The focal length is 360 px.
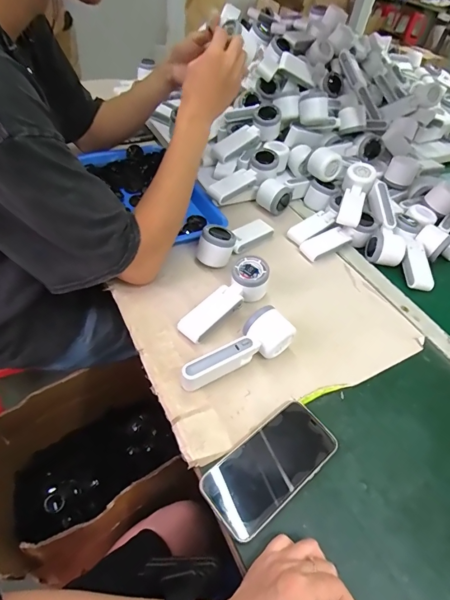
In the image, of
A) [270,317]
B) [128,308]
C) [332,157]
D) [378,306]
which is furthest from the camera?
[332,157]

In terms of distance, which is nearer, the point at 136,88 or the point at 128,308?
the point at 128,308

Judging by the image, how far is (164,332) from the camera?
1.700 feet

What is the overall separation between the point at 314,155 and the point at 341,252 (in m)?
0.214

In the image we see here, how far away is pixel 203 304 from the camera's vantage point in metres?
0.533

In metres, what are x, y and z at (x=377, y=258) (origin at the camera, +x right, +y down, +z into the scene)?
(0.279, -0.077, 0.662)

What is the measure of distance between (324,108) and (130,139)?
45.3cm

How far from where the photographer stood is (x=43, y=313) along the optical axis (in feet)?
2.151

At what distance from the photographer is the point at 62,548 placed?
588 millimetres

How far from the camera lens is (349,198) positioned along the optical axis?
70.6 cm

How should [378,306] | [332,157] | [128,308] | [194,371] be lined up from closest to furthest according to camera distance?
[194,371] < [128,308] < [378,306] < [332,157]

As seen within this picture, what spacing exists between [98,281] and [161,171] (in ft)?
0.617

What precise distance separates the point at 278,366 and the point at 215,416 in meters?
0.114

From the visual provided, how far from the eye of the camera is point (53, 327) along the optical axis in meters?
0.681

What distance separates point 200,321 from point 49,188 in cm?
25.5

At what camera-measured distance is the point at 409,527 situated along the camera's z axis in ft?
1.280

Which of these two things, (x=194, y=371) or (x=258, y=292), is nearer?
(x=194, y=371)

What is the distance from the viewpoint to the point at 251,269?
22.14 inches

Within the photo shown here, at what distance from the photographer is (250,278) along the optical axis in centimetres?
55.0

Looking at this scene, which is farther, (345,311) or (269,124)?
(269,124)

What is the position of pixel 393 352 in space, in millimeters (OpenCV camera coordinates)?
(254, 78, 543)

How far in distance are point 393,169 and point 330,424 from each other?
0.613 metres

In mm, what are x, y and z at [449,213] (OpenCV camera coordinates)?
(492, -188, 790)
